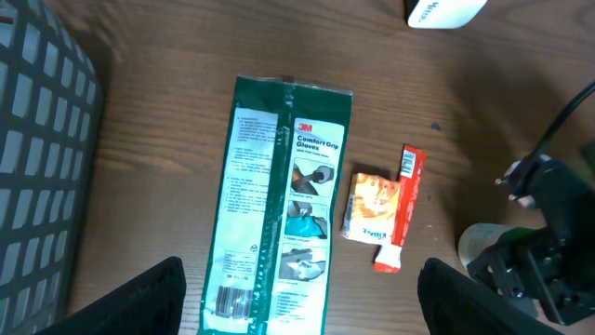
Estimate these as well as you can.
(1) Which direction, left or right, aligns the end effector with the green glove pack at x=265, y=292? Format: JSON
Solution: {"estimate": "left"}
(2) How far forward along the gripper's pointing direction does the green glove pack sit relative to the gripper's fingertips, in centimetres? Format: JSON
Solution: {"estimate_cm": 15.9}
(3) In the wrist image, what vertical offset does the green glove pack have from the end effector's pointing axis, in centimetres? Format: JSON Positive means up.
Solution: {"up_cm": -18.9}
